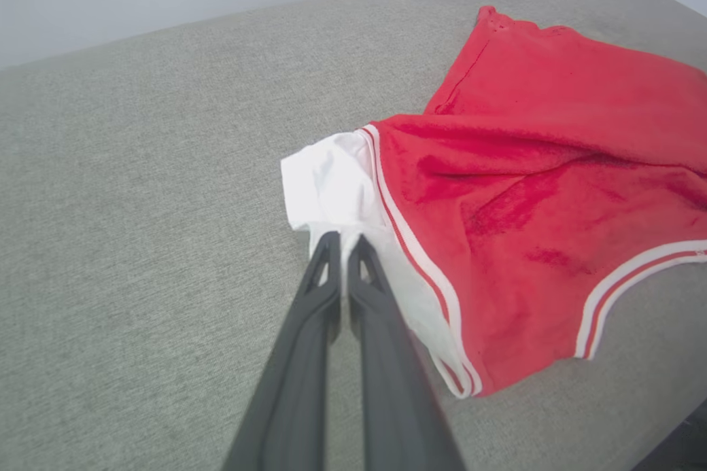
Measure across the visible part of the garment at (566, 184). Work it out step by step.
Physical size ≈ 23.2 cm
Endpoints: (460, 54), (642, 278)
Size in pixels = √((642 − 460)² + (278 − 54)²) = 289 px
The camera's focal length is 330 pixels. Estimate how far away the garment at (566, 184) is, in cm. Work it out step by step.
Distance from the camera = focal length × physical size / size in pixels = 330 × 23.2 / 289 = 26.5 cm
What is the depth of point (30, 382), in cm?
15.5
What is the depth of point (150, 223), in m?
0.203
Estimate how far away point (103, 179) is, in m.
0.219
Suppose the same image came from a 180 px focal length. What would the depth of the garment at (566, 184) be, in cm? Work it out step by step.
Distance from the camera = focal length × physical size / size in pixels = 180 × 23.2 / 289 = 14.4 cm
